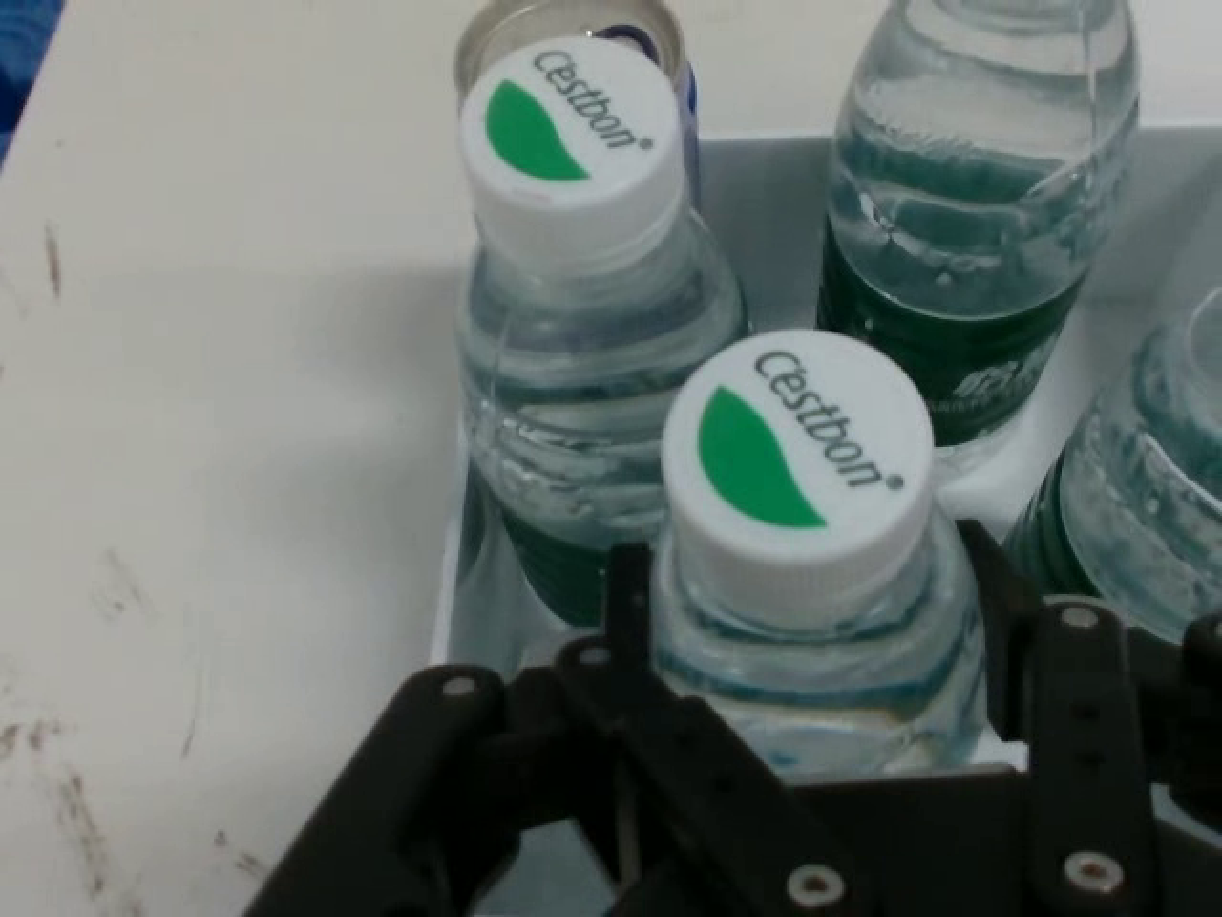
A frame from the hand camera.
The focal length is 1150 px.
Looking through the camera, the cap @ (799,434) is about 14.4 centimetres away.
